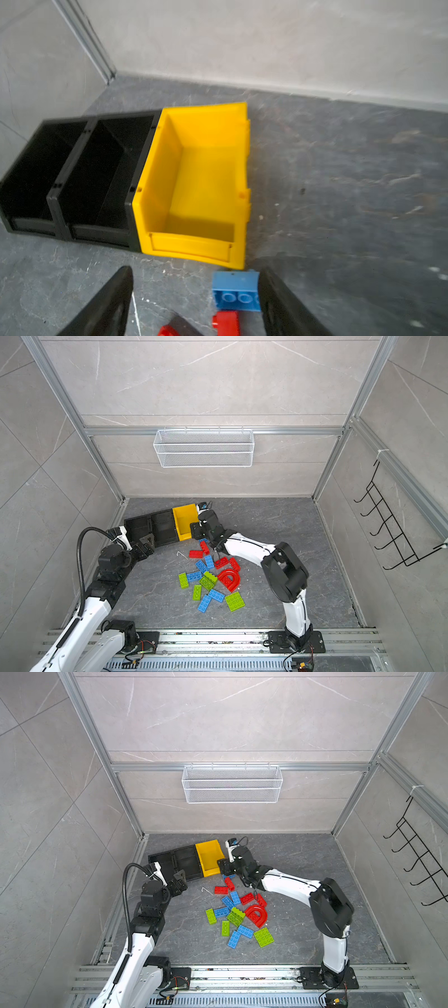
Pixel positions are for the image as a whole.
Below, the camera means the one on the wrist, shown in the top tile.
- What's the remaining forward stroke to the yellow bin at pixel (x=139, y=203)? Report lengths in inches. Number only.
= 4.3
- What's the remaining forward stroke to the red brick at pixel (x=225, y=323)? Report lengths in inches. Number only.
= 1.4
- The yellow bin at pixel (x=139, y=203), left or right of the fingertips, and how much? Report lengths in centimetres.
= left: 6.2
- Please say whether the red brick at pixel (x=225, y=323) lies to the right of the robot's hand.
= Yes
